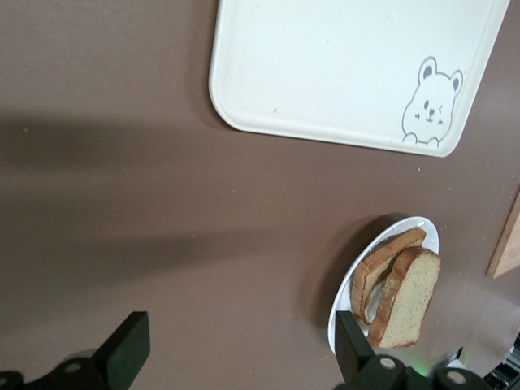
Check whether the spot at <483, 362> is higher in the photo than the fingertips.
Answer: no
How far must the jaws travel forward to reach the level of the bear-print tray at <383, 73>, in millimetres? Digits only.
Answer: 178
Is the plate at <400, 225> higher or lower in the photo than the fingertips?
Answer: higher
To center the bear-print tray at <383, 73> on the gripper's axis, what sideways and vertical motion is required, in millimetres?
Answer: right 136, then up 177
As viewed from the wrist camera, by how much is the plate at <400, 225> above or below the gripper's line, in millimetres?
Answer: up 8
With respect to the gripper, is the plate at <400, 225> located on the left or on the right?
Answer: right
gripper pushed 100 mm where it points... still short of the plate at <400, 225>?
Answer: yes
